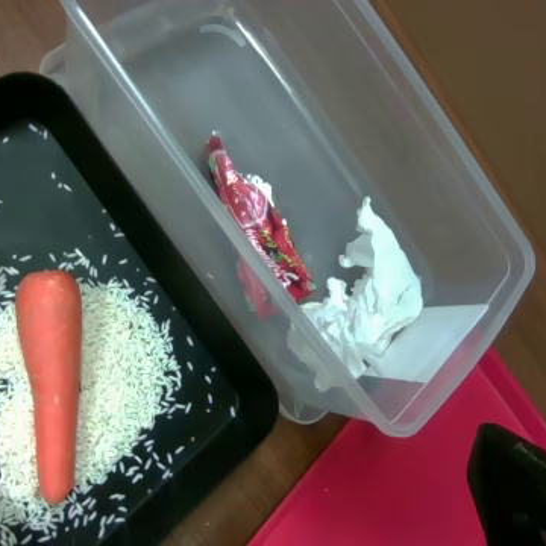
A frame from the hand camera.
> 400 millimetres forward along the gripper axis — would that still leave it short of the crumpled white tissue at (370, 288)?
nope
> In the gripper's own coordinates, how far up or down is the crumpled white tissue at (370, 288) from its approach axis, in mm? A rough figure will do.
down by 87 millimetres
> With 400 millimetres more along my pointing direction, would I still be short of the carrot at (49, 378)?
nope
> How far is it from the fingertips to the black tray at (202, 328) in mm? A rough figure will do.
241 millimetres
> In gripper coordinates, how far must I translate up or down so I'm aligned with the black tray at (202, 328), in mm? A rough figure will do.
down by 108 millimetres
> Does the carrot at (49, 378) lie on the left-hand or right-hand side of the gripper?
left
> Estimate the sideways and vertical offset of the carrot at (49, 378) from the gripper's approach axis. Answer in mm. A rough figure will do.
left by 103 millimetres, then down by 101 millimetres
